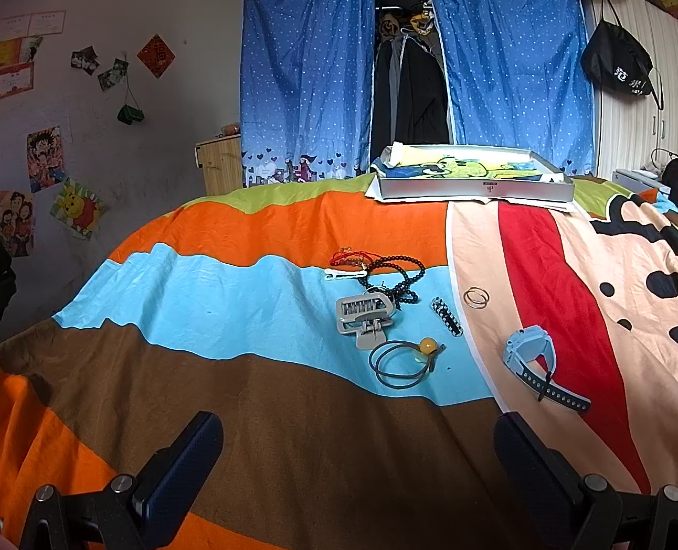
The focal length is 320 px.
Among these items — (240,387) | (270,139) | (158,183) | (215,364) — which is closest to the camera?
(240,387)

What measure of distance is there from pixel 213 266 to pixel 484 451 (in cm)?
45.6

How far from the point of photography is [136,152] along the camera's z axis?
6.374ft

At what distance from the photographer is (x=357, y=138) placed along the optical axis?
1320 mm

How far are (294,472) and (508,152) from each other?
29.67 inches

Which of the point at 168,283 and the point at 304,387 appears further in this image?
the point at 168,283

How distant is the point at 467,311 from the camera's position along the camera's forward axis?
0.358 meters

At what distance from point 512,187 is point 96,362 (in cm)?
64.3

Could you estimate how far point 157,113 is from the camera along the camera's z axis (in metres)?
2.060

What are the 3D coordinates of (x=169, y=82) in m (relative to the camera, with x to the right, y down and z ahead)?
(-1.431, -1.687, 2.102)

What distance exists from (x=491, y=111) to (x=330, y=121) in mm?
700

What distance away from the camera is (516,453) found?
77mm

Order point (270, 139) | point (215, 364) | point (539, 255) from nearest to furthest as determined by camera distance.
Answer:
point (215, 364) < point (539, 255) < point (270, 139)

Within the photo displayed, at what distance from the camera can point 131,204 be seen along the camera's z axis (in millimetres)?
1973

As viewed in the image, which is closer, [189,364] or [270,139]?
[189,364]

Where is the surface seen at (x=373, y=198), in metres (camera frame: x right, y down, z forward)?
(0.058, -0.134, 0.551)

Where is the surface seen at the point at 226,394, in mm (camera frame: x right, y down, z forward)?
(-101, 102, 260)

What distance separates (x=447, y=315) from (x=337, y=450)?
212 mm

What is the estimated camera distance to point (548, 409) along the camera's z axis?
0.761 ft

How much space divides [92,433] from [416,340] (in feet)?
1.156

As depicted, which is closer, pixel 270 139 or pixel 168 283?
pixel 168 283

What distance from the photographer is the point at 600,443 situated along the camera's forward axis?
0.179m

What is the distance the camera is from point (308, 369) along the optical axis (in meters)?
0.278
